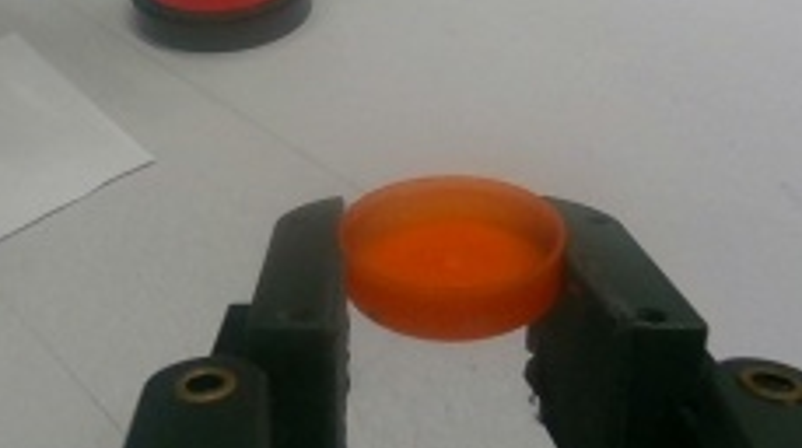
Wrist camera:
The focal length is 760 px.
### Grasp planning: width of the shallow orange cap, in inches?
1.0 inches.

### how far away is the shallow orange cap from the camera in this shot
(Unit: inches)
3.7 inches.

